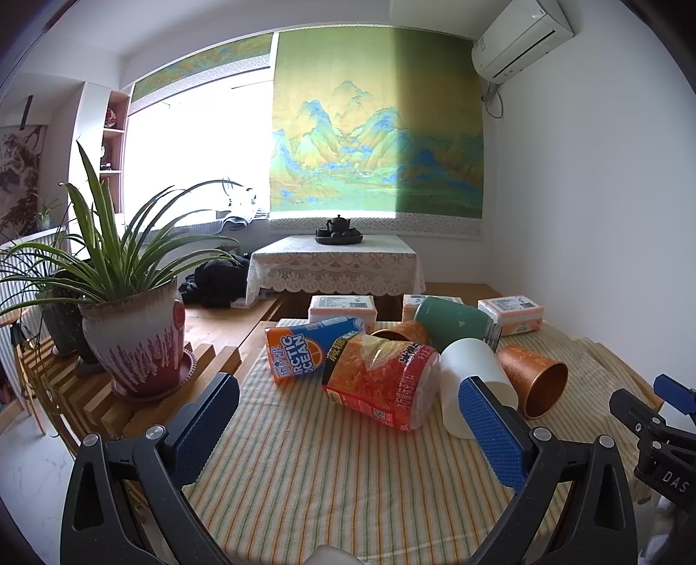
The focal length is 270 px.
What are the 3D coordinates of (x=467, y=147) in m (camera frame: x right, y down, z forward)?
(0.799, -1.010, 1.482)

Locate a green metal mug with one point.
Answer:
(457, 324)

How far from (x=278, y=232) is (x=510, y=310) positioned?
156.9cm

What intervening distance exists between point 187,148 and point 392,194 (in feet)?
6.855

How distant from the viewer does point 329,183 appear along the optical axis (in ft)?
5.318

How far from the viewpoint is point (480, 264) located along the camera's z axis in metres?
1.768

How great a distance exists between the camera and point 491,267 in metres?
1.712

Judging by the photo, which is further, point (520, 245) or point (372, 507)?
point (520, 245)

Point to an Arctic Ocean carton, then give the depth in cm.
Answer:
[309,345], 30.1 cm

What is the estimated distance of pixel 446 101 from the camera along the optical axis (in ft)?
4.488

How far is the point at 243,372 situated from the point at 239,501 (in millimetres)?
206

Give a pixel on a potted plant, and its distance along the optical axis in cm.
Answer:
[134, 339], 22.2 cm

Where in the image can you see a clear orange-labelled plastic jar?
(383, 383)

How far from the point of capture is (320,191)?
1.638 metres

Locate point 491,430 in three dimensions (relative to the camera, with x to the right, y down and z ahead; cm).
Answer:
(4.9, 4.6, 7.4)

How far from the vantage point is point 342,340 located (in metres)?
0.260

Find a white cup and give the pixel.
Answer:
(471, 360)

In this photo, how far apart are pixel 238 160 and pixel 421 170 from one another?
1.645 metres

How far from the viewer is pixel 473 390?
0.092 meters

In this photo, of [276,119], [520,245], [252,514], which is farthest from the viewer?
[276,119]

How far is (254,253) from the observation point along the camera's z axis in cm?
108.2

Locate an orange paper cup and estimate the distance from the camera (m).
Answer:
[533, 380], 0.216 m

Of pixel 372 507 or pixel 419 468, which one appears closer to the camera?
pixel 372 507
